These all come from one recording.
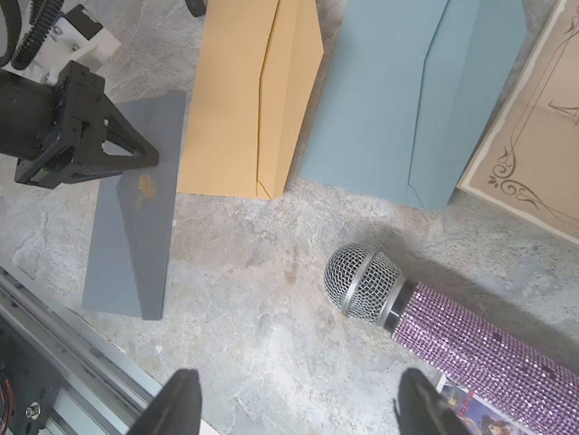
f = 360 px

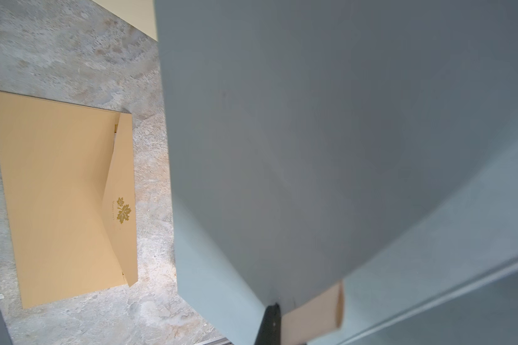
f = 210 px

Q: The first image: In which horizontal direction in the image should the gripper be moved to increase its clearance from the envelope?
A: Left
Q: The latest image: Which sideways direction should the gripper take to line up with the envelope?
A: Left
